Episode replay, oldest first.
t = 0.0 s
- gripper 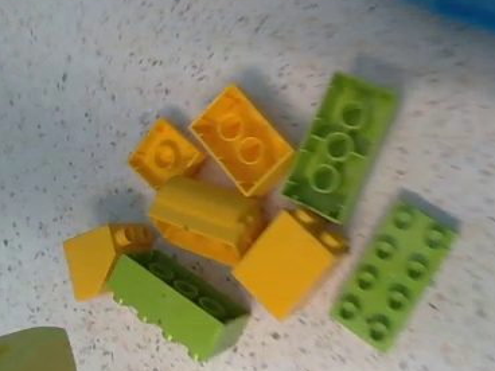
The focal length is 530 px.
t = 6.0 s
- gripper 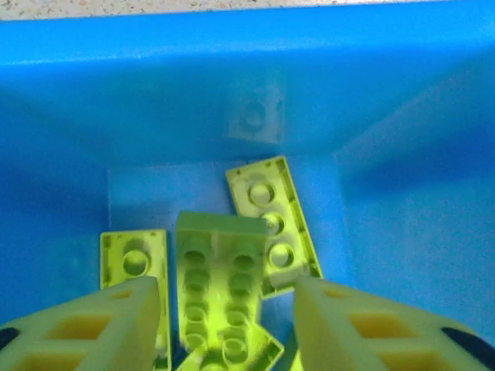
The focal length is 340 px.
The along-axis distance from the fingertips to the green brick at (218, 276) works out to 2.5 cm.
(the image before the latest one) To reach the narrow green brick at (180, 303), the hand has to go left.
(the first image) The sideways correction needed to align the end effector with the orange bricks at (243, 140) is 3.1 cm to the left.
